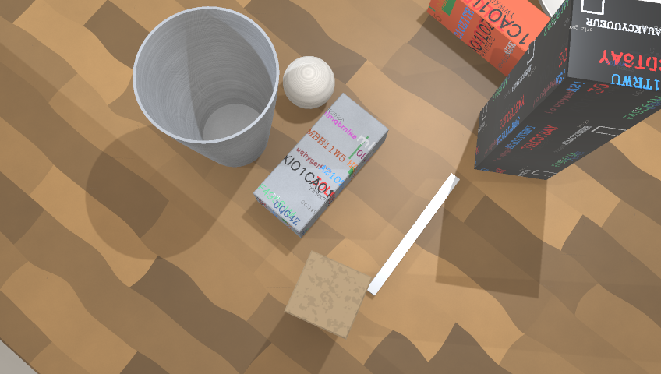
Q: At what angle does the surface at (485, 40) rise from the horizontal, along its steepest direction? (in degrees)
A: ~90 degrees.
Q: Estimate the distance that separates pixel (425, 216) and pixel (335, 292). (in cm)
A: ~17.0 centimeters.
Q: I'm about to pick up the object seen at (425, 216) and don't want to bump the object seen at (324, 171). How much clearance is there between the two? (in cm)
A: ~6.0 centimeters.
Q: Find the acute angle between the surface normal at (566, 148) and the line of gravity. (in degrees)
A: ~90 degrees.
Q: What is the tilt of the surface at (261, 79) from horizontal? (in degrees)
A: ~82 degrees.
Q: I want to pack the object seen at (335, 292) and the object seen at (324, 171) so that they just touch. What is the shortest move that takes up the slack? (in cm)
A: ~2.8 centimeters.
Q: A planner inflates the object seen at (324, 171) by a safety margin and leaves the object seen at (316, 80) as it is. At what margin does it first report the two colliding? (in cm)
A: ~0.8 centimeters.
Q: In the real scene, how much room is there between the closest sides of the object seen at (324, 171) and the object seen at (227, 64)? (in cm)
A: ~1.9 centimeters.
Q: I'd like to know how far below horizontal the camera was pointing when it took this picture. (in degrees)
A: ~78 degrees.
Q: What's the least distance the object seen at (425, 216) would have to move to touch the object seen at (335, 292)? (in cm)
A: ~0.6 centimeters.
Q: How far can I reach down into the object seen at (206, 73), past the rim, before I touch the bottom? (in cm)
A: ~12.9 centimeters.
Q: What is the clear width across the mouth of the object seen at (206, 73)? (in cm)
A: ~8.9 centimeters.
